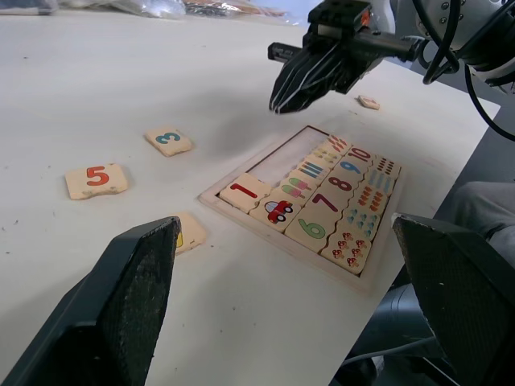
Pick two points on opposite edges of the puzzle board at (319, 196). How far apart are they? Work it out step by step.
Real size: about 12.9 cm
Edges: (250, 160), (387, 232)
Size in the image = sqrt((387 - 250)^2 + (232 - 160)^2) = 155 px
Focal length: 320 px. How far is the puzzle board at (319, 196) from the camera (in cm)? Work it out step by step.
Distance = focal length * real size / size in the image = 320 * 12.9 / 155 = 26.6 cm
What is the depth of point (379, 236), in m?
0.241
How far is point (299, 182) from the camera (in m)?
0.270
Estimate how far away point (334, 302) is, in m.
0.186
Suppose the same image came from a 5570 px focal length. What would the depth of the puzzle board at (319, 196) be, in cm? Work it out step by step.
Distance = focal length * real size / size in the image = 5570 * 12.9 / 155 = 463.6 cm
